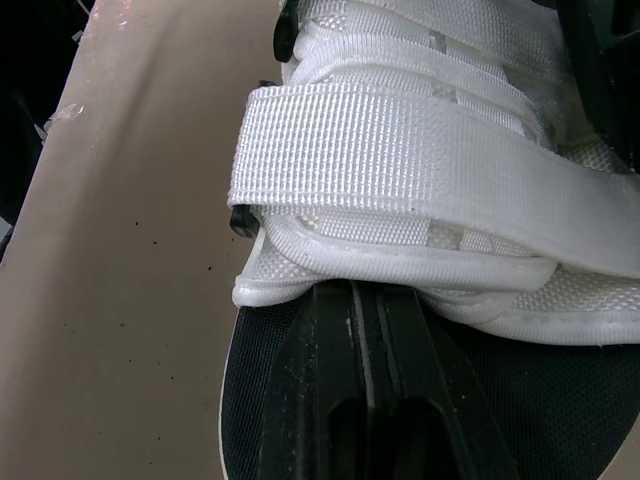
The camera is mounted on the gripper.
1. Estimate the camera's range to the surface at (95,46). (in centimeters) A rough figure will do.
about 20 cm
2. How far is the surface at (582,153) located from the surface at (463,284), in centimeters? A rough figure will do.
about 4 cm
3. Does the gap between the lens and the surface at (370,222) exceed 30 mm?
yes
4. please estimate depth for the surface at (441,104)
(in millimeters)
about 70 mm
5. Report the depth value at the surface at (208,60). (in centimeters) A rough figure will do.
about 18 cm
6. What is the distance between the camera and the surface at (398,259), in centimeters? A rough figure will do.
about 7 cm
